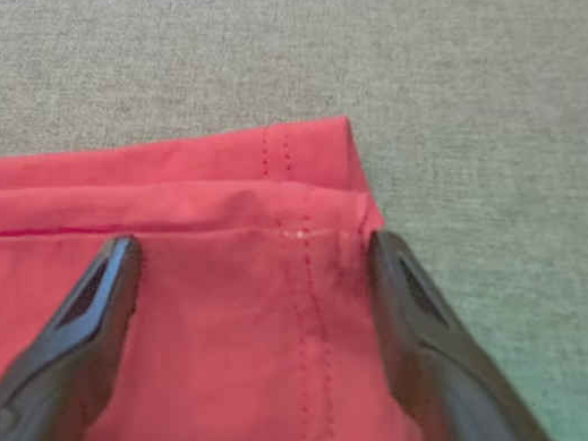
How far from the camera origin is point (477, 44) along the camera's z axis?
0.154 meters

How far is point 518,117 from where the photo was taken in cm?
13.9

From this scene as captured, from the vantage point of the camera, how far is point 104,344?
8.3 cm

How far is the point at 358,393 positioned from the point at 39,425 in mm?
54

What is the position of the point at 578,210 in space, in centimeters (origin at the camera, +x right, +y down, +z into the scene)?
(6.1, -0.2, 12.5)

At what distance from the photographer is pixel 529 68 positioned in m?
0.149

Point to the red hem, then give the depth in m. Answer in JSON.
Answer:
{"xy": [243, 206], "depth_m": 0.115}

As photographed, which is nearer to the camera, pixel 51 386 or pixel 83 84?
pixel 51 386

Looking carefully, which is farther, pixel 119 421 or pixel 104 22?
pixel 104 22

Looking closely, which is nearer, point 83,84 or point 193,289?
point 193,289

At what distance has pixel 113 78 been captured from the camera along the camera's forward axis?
14.9 centimetres

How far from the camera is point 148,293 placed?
0.363 ft

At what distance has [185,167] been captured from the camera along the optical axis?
127 millimetres

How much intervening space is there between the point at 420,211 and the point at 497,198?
0.68 inches

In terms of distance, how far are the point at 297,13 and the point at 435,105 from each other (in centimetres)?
5.2

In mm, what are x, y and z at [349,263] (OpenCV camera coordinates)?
(11, 8, 111)

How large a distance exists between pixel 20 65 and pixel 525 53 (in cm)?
13.9

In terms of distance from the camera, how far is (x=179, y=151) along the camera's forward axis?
12.9 centimetres
